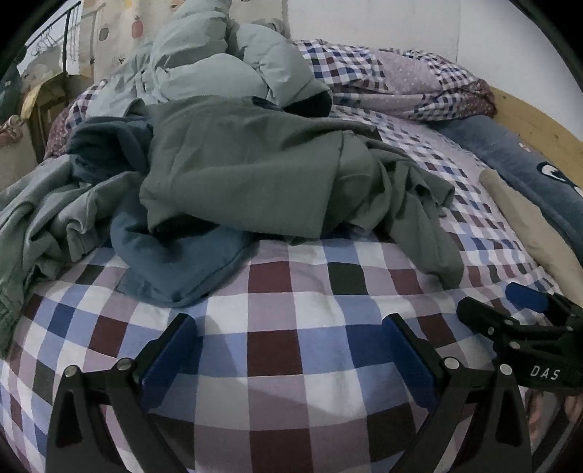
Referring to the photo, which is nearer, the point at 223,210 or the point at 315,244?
the point at 223,210

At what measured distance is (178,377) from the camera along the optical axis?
0.081 meters

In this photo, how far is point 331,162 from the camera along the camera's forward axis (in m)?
0.142

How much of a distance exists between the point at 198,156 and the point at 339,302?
5.61 inches

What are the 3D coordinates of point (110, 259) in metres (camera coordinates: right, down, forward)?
(-0.141, 0.005, 0.139)

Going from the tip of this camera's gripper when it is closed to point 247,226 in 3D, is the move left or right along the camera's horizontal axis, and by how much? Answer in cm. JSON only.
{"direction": "left", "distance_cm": 2.4}

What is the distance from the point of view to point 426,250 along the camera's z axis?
0.140 meters

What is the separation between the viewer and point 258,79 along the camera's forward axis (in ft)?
0.930

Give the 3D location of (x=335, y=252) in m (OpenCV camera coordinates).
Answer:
(0.033, 0.000, 0.153)

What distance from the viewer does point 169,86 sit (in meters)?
0.254

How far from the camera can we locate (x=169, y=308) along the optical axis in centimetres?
11.2

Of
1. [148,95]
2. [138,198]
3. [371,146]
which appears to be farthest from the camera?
[148,95]

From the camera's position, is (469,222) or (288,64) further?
(288,64)

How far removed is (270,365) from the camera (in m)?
0.089

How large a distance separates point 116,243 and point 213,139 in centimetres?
11.2

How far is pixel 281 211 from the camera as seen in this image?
131 millimetres

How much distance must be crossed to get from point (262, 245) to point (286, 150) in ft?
0.297

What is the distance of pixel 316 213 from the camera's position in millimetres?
131

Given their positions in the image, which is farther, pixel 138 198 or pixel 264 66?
pixel 264 66

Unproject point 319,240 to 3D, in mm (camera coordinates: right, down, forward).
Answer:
(23, -8, 159)

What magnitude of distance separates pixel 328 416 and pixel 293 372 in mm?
25

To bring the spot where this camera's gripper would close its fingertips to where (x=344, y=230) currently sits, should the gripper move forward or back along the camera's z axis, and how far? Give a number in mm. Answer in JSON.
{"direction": "forward", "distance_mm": 40}

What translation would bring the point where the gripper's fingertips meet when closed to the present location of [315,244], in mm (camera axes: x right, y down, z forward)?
(20, -40, 26)

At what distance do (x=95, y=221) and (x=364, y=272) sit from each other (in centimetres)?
21.9

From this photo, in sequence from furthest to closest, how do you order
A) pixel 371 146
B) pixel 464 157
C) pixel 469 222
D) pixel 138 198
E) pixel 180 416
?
pixel 464 157 > pixel 469 222 > pixel 371 146 > pixel 138 198 > pixel 180 416

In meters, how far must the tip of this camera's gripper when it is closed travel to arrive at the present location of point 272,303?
0.019

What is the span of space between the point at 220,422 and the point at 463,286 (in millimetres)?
200
